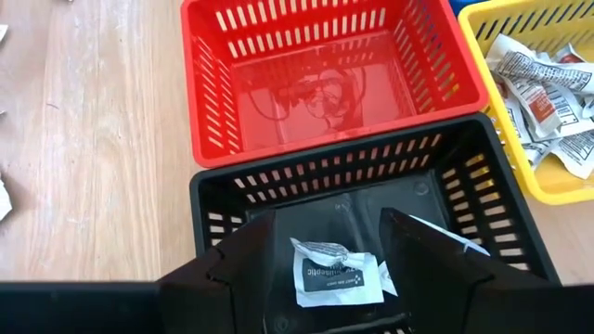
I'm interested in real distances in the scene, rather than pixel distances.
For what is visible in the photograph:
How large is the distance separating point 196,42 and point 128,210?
0.402 feet

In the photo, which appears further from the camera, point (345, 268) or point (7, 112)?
point (7, 112)

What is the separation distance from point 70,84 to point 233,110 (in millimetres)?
147

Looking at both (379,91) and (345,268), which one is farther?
(379,91)

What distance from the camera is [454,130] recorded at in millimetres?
155

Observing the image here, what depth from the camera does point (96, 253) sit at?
201 millimetres

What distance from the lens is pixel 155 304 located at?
1.38 inches

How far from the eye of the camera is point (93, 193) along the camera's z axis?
0.214 metres

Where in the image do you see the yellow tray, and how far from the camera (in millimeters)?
(520, 159), 139 millimeters

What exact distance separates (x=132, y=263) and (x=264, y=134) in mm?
124

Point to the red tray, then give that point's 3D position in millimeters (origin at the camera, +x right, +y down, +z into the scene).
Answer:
(209, 83), at (-55, -53, 185)

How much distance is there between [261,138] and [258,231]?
136 mm

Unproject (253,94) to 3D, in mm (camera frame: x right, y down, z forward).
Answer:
(-33, -56, 224)

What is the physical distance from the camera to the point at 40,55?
25.5 cm

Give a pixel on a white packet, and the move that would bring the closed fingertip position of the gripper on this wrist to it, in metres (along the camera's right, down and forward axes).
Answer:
(336, 273), offset (0.011, 0.041, 0.062)

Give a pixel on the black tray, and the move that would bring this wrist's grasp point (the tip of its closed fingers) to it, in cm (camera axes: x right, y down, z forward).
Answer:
[232, 200], offset (-4.9, 0.0, 6.9)

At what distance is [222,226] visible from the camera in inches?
6.49

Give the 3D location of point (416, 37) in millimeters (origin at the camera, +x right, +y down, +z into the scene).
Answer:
(77, -86, 194)

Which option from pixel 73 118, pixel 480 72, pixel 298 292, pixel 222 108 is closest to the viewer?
pixel 480 72

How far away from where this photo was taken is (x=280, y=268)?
0.186m

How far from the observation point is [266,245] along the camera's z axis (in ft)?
0.279
